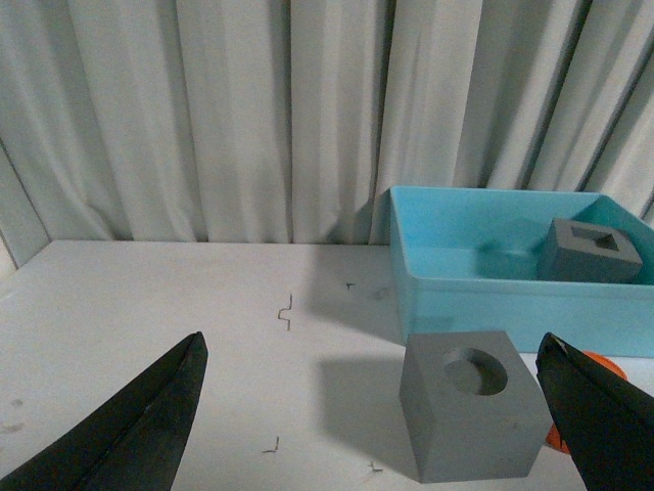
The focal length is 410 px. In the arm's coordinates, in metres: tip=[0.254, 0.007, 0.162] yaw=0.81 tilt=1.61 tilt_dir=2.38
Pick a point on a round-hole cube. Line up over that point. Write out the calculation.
Round-hole cube: at (470, 414)
Going straight down, the gripper lands: below the image
Error right in the image ≈ 0.101 m
Error up in the image ≈ 0.124 m
Image right, in the arm's axes = (cos(yaw), sin(yaw)) = (cos(0.81), sin(0.81)) = (0.689, 0.724)
Image up, in the arm's axes = (-sin(yaw), cos(yaw)) = (-0.724, 0.689)
Move = error right × image right + error up × image up = 0.101 × (0.689, 0.724) + 0.124 × (-0.724, 0.689) = (-0.020, 0.159) m
Target = tip + move = (0.254, 0.007) + (-0.020, 0.159) = (0.234, 0.166) m
Distance to move = √((-0.020)² + 0.159²) = 0.160 m
Already lined up (within 0.02 m)? 0.160 ≥ 0.02, so no
